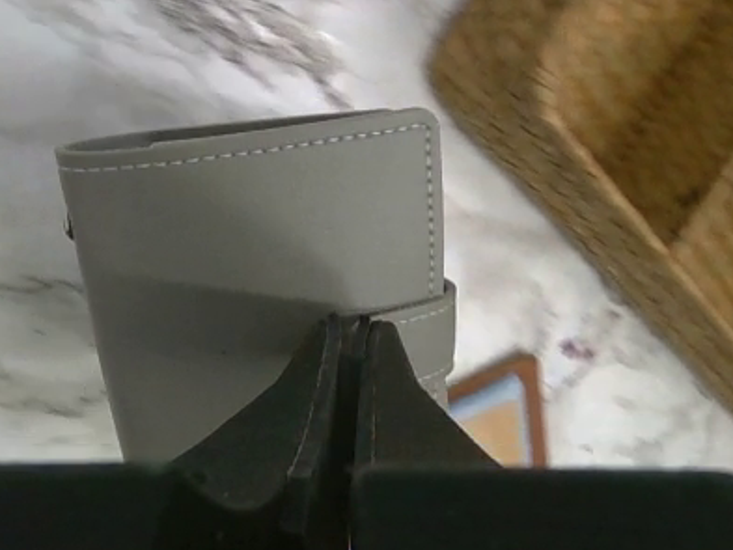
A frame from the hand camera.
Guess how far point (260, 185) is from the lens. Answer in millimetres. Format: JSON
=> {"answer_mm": 141}
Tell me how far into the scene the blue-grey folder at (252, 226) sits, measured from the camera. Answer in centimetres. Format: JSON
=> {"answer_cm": 14.3}
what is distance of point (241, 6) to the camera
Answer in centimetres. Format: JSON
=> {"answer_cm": 21.9}
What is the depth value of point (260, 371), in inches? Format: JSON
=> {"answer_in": 6.1}
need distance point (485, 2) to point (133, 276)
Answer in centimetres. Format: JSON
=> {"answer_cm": 15.6}
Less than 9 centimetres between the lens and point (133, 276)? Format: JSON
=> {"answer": false}
